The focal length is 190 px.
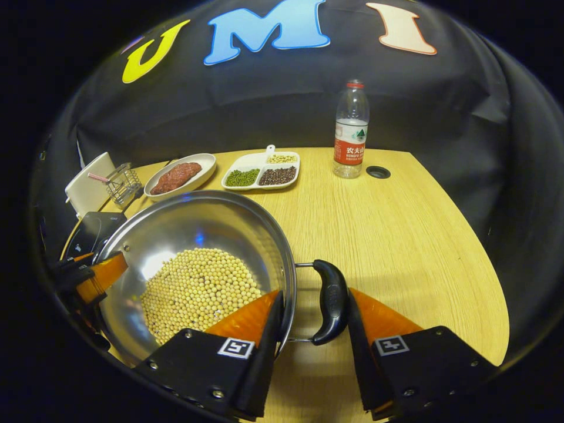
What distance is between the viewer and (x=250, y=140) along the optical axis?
0.504 m

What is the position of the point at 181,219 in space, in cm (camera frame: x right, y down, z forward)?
(-14.2, 1.1, 24.1)

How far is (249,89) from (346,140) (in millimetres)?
311

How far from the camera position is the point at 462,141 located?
32.1 cm

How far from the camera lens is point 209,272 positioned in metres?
0.210

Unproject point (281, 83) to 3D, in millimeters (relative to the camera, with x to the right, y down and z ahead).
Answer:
(-16, -359, 371)

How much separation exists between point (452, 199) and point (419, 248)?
0.431 metres

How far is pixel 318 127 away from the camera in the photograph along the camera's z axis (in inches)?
17.39

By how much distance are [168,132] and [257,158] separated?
377 millimetres

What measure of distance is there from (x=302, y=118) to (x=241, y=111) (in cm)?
16.9

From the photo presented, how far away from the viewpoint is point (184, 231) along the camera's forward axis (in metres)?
0.245

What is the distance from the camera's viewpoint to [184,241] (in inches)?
9.65

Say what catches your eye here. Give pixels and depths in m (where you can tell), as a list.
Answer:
- water bottle (350, 132)
- pot (191, 226): 0.244 m

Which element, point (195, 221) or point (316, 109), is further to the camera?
point (316, 109)

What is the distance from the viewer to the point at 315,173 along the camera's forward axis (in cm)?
38.3

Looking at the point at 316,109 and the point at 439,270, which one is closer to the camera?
the point at 439,270

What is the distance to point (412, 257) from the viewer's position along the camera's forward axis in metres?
0.191

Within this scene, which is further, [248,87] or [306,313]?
[248,87]
